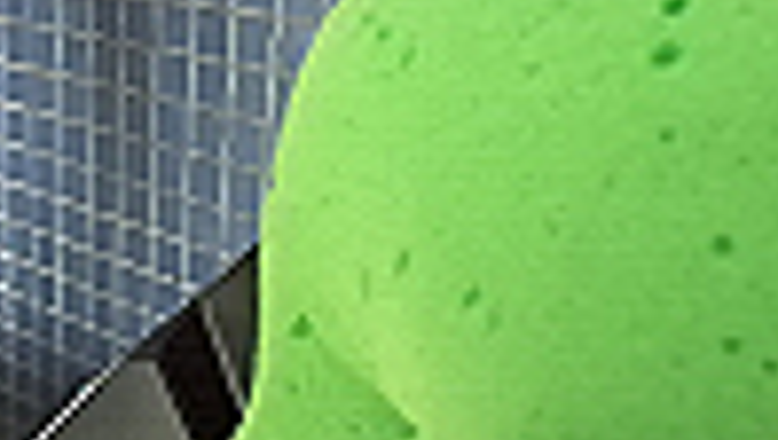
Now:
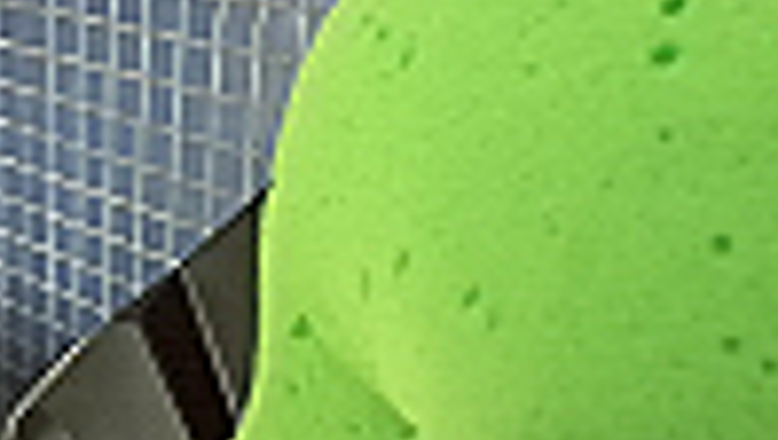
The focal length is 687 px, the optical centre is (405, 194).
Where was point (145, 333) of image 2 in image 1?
[160, 367]
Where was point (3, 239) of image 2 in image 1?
[9, 263]
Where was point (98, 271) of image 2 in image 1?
[105, 294]
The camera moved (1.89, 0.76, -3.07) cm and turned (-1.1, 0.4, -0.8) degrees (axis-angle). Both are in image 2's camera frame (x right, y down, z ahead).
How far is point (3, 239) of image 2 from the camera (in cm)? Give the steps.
Same point in image 1: (9, 263)
Lens distortion: small
Corrected for the turn = (9, 263) rotated by (1.1, -0.4, 0.8) degrees = (2, 244)
Disparity in y = 244 - 239 = 5 px, too small to triangulate
Depth by eye ≈ 97.5 cm
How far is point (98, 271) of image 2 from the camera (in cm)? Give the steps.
Same point in image 1: (105, 294)
Lens distortion: small
Corrected for the turn = (105, 294) rotated by (1.1, -0.4, 0.8) degrees = (99, 277)
Disparity in y = 277 - 271 = 6 px, too small to triangulate
Depth by eye ≈ 88.7 cm
